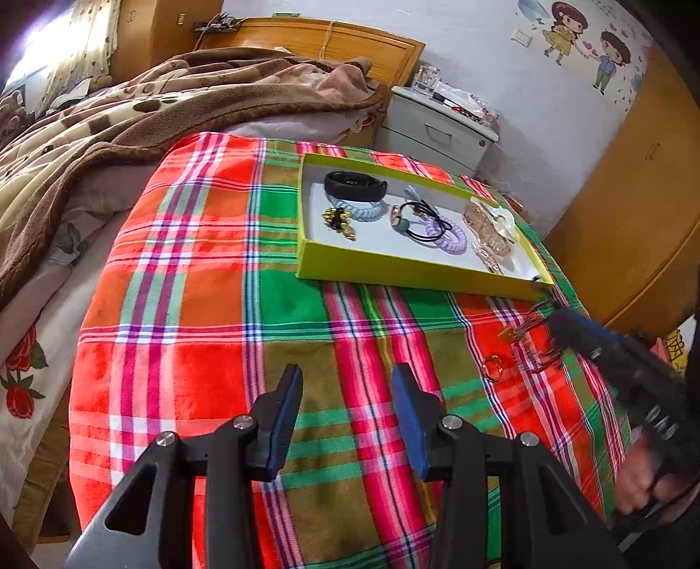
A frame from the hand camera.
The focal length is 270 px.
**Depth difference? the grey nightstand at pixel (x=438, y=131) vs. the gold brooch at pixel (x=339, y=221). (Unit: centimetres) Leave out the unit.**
53.4

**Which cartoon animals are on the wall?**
The wall decals near the corner show two cartoon children, not animals.

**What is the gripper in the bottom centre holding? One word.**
Nothing.

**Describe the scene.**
A bedroom has a surface covered with a bright plaid cloth, holding a shallow yellow-green box of bands, coils and small accessories. A bed with a brown patterned blanket and a grey nightstand are behind it. Dark gripper jaws are in the foreground, and another gripper and a hand are at the right.

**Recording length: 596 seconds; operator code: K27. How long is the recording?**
The recording is 596 seconds long.

